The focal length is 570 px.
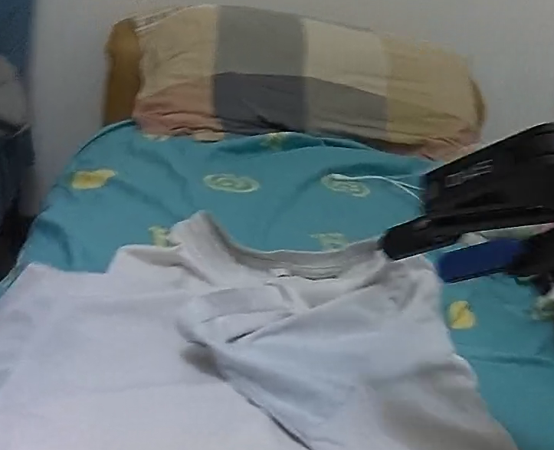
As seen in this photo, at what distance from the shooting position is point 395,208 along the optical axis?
0.830 metres

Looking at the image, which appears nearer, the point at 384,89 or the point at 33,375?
the point at 33,375

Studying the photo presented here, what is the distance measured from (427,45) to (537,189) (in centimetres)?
108.6

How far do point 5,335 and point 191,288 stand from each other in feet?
0.511

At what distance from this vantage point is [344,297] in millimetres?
480

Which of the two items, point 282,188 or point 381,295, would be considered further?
point 282,188

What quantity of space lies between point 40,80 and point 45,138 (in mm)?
141

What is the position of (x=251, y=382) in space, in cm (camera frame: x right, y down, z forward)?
(-1.8, 10.6, 37.6)

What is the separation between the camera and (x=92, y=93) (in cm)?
125.9

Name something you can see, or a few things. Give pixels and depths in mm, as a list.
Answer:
- teal bed (297, 181): 832 mm
- pillow (297, 73): 1058 mm

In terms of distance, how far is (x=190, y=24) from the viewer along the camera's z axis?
108.8 cm

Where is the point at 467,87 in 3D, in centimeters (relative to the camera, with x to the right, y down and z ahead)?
(41.5, -31.8, 120.6)

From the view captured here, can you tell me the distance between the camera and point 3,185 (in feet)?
3.304

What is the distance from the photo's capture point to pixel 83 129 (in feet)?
4.236

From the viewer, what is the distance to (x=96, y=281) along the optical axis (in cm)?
45.0

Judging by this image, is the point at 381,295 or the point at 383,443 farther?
the point at 381,295

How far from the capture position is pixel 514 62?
1351 mm

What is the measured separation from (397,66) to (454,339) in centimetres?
76.0
